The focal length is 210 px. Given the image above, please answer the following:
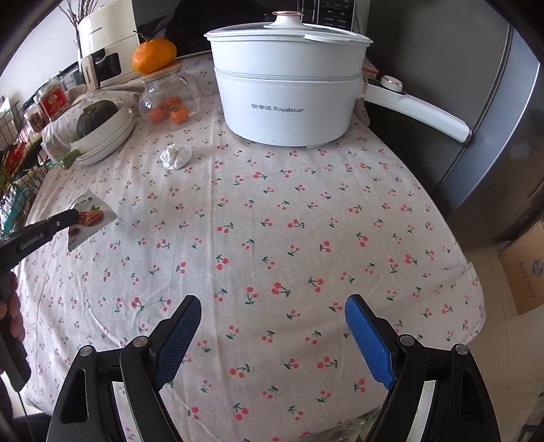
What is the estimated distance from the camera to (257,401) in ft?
0.436

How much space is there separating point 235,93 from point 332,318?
0.918 feet

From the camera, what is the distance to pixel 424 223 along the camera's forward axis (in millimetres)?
229

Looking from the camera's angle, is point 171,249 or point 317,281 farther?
point 171,249

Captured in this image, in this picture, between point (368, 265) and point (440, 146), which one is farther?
point (440, 146)

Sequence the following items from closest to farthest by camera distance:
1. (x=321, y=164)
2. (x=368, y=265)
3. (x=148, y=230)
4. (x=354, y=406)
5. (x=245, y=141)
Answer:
(x=354, y=406), (x=368, y=265), (x=148, y=230), (x=321, y=164), (x=245, y=141)

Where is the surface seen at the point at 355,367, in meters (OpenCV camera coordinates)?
(0.074, 0.128, 0.146)

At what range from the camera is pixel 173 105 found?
0.339m

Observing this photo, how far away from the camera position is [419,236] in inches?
8.62

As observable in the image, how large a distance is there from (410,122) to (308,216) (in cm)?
41.6

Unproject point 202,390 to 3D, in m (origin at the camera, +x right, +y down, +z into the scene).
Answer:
(-0.062, 0.147, 0.137)

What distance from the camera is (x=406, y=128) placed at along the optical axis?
1.390 feet

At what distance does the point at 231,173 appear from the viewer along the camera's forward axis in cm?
27.8

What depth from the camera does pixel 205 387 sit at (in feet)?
0.456

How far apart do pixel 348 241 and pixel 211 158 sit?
22.1cm

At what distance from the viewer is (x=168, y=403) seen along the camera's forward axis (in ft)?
0.408

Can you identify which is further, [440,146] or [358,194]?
[440,146]

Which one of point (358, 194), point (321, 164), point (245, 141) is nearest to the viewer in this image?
point (358, 194)

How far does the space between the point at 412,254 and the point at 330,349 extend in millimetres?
143

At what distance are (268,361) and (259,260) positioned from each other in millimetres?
98

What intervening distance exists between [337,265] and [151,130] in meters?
0.422

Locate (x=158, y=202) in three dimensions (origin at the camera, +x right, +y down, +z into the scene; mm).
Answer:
(-151, -27, 256)

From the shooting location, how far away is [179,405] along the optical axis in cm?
12.5
